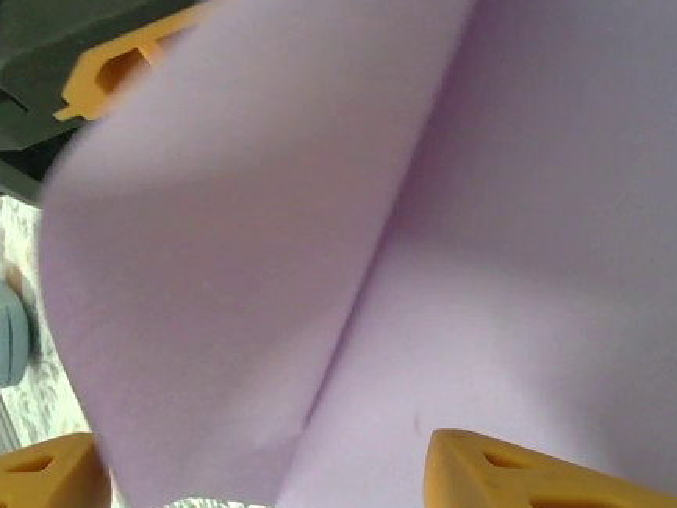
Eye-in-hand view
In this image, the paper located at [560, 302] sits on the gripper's right.
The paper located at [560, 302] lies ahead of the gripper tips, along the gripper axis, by 18 mm.
